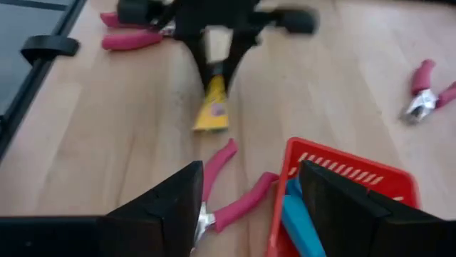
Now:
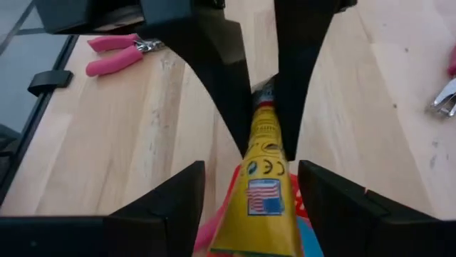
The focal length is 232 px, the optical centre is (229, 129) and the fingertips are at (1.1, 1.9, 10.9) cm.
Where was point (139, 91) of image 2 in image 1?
[159, 72]
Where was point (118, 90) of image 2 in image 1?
[135, 68]
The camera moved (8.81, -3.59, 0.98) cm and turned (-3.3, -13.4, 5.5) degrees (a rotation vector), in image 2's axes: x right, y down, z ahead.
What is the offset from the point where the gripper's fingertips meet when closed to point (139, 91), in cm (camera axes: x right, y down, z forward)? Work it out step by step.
Same point in image 1: (159, 72)
Lens distortion: small
With the camera's turn undone = (159, 72) rotated by (3.3, 13.4, -5.5) degrees = (209, 65)
Parallax in x = 209 - 139 = 70 px
Pixels from centre = 209 - 229 = -20 px
Depth = (focal length * move right - pixels from centre * move ahead) / parallax = (232 * 8.81 - (-20) * 0.98) / 70 = (2043.92 - (-19.6)) / 70 = 2063.52 / 70 = 29.5 cm
Right of the camera: about -11.6 cm
Down from the camera: about -4.8 cm
From the fingertips = (right, down, depth) - fingertips = (-11.6, -4.8, 29.5) - (1.1, 1.9, 10.9) = (-12.7, -6.7, 18.6) cm
Is that point where the fingertips would close? no
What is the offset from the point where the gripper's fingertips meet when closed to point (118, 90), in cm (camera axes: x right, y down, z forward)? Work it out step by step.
Same point in image 1: (135, 68)
Lens distortion: small
With the camera's turn undone = (135, 68) rotated by (3.3, 13.4, -5.5) degrees = (187, 64)
Parallax in x = 187 - 118 = 69 px
Pixels from centre = 187 - 229 = -42 px
Depth = (focal length * move right - pixels from centre * move ahead) / parallax = (232 * 8.81 - (-42) * 0.98) / 69 = (2043.92 - (-41.16)) / 69 = 2085.08 / 69 = 30.2 cm
Right of the camera: about -14.6 cm
Down from the camera: about -5.1 cm
From the fingertips = (right, down, depth) - fingertips = (-14.6, -5.1, 30.2) - (1.1, 1.9, 10.9) = (-15.7, -7.0, 19.3) cm
Is that point where the fingertips would close? no
